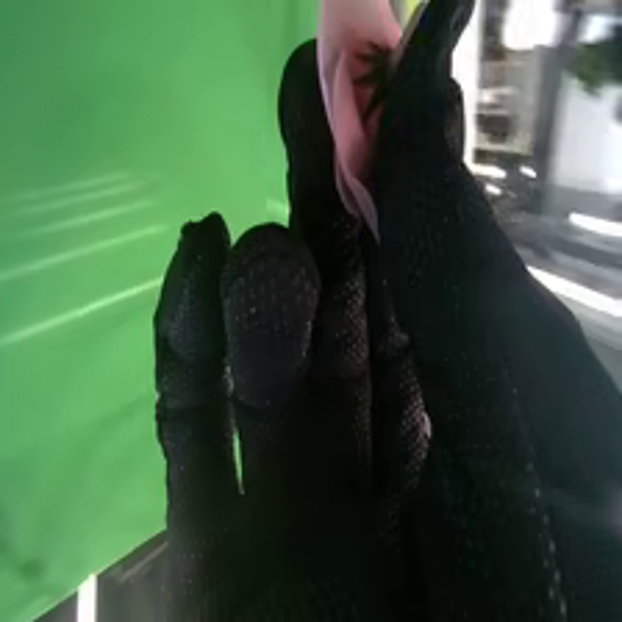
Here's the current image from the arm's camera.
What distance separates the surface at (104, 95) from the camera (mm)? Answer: Maybe 907 mm.
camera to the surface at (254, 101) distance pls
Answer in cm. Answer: Estimated at 110.7 cm.
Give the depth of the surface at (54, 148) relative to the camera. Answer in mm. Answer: Close to 889 mm.
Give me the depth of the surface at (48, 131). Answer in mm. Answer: I'd say 876 mm.
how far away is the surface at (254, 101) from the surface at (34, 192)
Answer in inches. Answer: It comes to 26.3 in.
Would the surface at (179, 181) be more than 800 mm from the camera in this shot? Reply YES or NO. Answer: YES
